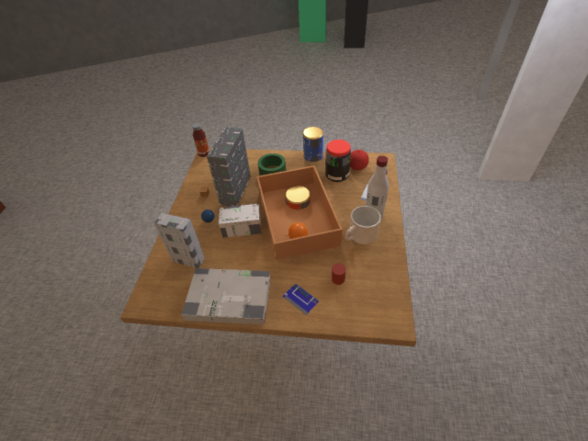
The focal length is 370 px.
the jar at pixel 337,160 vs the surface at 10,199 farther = surface at 10,199
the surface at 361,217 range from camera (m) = 1.16
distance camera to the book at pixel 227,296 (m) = 0.99
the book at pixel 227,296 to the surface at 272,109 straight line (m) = 2.14
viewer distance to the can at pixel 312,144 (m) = 1.34
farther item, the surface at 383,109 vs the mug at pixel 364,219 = surface at 383,109
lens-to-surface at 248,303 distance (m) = 0.97
